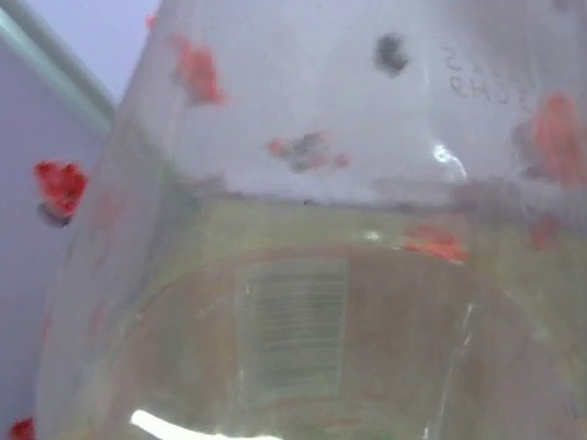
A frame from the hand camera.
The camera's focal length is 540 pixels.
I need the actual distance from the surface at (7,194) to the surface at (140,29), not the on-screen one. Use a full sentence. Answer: The segment joining the surface at (7,194) and the surface at (140,29) has a length of 28.4 centimetres.
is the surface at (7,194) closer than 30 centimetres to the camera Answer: No
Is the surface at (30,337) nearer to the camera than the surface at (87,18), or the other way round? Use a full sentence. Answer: From the camera's viewpoint, the closer of the surface at (87,18) and the surface at (30,337) is the surface at (87,18).
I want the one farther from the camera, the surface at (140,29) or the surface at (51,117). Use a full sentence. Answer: Of the surface at (140,29) and the surface at (51,117), the more remote from the camera is the surface at (51,117).
